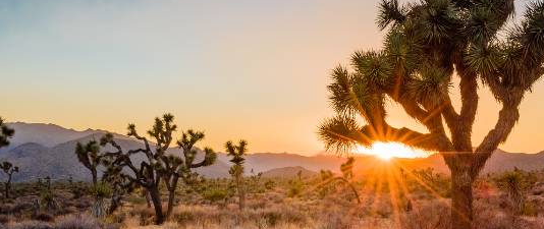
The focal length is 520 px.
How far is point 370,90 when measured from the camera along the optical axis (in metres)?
9.50

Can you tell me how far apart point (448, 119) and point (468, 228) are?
2.02 meters

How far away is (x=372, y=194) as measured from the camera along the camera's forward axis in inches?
1447

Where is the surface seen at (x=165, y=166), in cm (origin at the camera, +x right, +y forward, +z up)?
(-521, 2621, -259)

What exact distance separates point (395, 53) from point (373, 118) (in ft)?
4.41

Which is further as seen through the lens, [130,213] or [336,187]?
[336,187]

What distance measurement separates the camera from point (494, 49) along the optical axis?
8.44 meters

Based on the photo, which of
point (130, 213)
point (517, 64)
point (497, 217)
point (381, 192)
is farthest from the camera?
point (381, 192)

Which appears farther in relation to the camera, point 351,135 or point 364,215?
point 364,215

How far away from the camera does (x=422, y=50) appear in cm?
925

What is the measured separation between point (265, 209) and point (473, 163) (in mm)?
20386

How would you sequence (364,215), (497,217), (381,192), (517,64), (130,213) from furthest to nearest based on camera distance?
(381,192)
(130,213)
(364,215)
(497,217)
(517,64)

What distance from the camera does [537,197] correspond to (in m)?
27.9

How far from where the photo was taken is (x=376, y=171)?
131 ft

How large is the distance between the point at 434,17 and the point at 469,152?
8.18ft

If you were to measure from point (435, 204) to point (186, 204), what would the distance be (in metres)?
21.6

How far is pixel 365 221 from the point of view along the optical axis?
18.6 m

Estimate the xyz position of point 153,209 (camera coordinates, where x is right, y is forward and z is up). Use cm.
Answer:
(-652, 2937, -529)

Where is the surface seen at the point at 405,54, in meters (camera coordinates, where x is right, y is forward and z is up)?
(2.39, 9.01, 1.07)

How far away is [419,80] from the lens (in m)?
8.92

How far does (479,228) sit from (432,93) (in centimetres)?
551

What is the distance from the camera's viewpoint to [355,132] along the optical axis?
1006cm

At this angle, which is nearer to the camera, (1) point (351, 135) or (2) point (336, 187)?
(1) point (351, 135)
